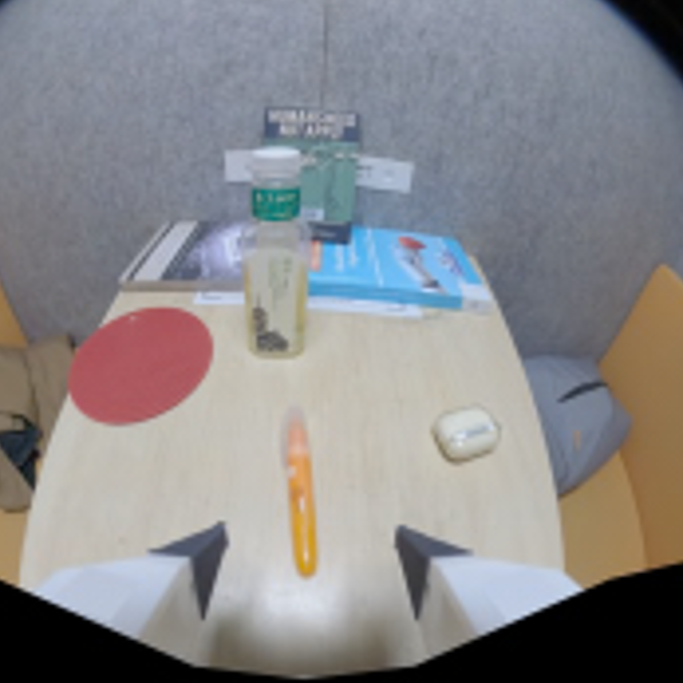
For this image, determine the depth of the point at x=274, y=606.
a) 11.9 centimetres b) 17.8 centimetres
b
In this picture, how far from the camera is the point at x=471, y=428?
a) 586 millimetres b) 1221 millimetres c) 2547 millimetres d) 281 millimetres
d
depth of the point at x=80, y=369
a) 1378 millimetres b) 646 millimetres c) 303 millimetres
c
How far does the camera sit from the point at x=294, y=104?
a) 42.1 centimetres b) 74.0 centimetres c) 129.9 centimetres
a
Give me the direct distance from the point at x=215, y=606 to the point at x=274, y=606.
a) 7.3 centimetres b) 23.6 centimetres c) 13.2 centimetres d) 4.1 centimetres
d
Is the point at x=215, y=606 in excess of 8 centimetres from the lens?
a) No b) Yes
b
